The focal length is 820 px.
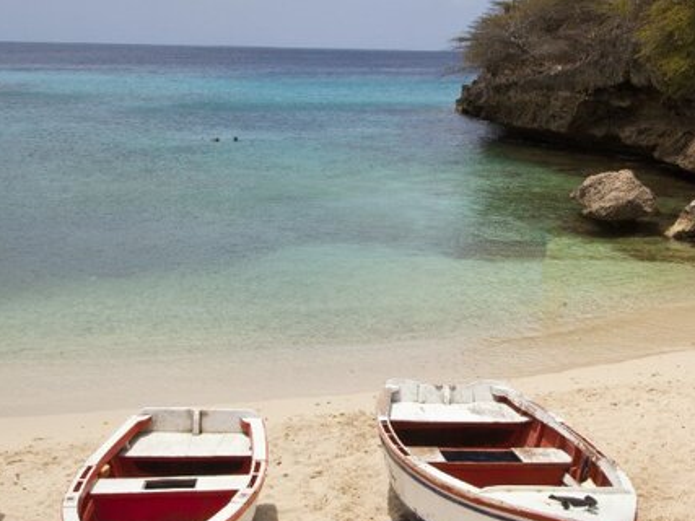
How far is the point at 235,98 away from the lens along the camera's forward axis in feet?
211

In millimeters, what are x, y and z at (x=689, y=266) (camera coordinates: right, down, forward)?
(6745, 113, 16225)

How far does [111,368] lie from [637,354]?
7.34 metres

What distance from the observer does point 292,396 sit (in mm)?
10354

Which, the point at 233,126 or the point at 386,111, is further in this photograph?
the point at 386,111

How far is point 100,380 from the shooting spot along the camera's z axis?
10.8 metres

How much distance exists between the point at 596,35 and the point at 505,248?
52.8ft

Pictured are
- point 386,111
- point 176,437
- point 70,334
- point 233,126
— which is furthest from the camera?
point 386,111

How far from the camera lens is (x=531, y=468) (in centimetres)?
680

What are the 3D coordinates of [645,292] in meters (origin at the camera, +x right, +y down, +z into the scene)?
(5.28, 0.56, 14.58)

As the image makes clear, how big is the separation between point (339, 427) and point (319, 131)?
33217 millimetres

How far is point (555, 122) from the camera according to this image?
109 ft

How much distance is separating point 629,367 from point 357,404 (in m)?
3.86

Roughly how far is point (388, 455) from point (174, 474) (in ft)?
6.24

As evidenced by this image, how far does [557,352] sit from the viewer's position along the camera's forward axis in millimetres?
11771

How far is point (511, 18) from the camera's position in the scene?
115 ft

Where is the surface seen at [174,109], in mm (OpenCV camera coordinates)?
(-11056, -9648, 52659)

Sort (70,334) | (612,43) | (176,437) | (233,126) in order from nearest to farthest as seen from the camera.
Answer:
(176,437) → (70,334) → (612,43) → (233,126)

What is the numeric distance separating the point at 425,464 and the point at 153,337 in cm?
678

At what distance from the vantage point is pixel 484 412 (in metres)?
7.86

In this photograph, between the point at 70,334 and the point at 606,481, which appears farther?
the point at 70,334

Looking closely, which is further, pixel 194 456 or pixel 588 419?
pixel 588 419

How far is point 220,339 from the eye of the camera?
481 inches
